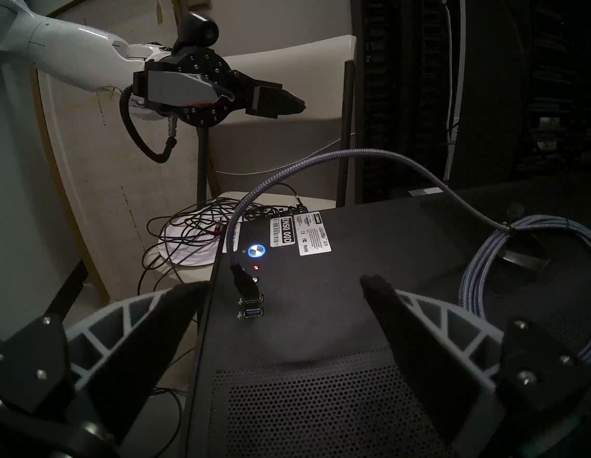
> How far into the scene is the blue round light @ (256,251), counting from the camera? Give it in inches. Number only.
10
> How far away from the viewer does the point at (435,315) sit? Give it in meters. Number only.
0.08
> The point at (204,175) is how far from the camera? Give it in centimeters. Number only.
79
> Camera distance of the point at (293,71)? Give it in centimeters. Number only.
65
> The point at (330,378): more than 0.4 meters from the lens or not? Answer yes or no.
No
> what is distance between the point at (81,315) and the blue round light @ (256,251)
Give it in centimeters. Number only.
127
